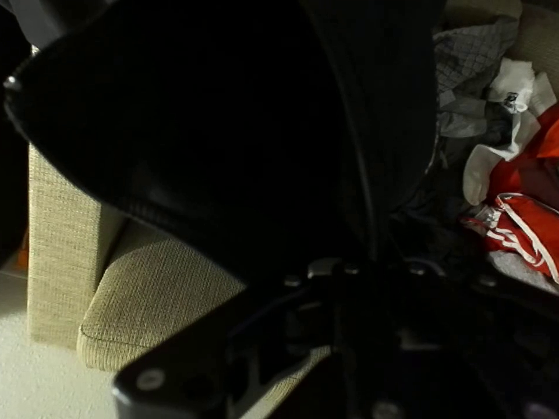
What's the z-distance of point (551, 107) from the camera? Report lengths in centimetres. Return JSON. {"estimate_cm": 77.4}
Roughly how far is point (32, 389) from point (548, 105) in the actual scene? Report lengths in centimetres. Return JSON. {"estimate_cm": 106.7}
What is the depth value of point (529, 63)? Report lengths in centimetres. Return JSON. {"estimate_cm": 72.3}
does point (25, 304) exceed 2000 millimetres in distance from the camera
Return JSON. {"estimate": false}
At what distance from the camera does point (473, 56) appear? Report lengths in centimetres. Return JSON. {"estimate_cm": 64.2}
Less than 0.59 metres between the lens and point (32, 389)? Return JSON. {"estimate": false}
